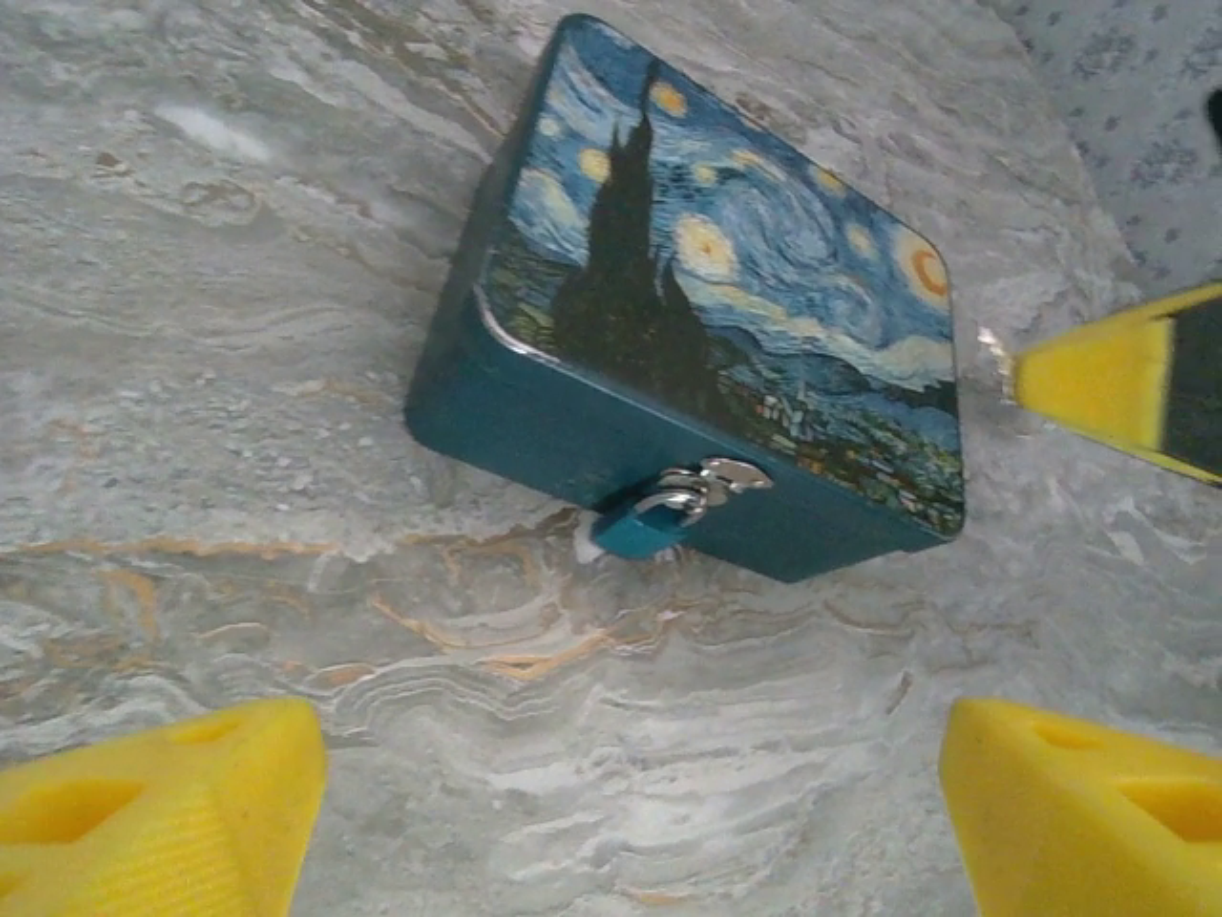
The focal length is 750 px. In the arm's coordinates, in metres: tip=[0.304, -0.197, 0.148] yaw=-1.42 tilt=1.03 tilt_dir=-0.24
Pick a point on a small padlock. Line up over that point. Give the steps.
Small padlock: pixel (653, 520)
Where the gripper would land: (351, 781)
Gap right in the image ≈ 0.074 m
Gap up in the image ≈ 0.077 m
Image right, in the arm's axes = (cos(yaw), sin(yaw)) = (cos(-1.42), sin(-1.42)) = (0.150, -0.989)
Image up, in the arm's axes = (-sin(yaw), cos(yaw)) = (0.989, 0.150)
Move = gap right × image right + gap up × image up = 0.074 × (0.150, -0.989) + 0.077 × (0.989, 0.150) = (0.087, -0.062) m
New position = tip + move = (0.304, -0.197) + (0.087, -0.062) = (0.391, -0.259) m
Distance to move = √(0.087² + (-0.062)²) = 0.107 m
Lined up before moving (within 0.02 m)? 0.107 ≥ 0.02, so no
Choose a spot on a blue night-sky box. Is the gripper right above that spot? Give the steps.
Blue night-sky box: pixel (726, 289)
Where the gripper would land: (351, 781)
Gap right in the image ≈ 0.067 m
Gap up in the image ≈ 0.131 m
Image right, in the arm's axes = (cos(yaw), sin(yaw)) = (cos(-1.42), sin(-1.42)) = (0.150, -0.989)
Image up, in the arm's axes = (-sin(yaw), cos(yaw)) = (0.989, 0.150)
Move = gap right × image right + gap up × image up = 0.067 × (0.150, -0.989) + 0.131 × (0.989, 0.150) = (0.140, -0.047) m
New position = tip + move = (0.304, -0.197) + (0.140, -0.047) = (0.444, -0.244) m
Distance to move = √(0.140² + (-0.047)²) = 0.148 m
Lined up (within 0.02 m)? 0.148 ≥ 0.02, so no
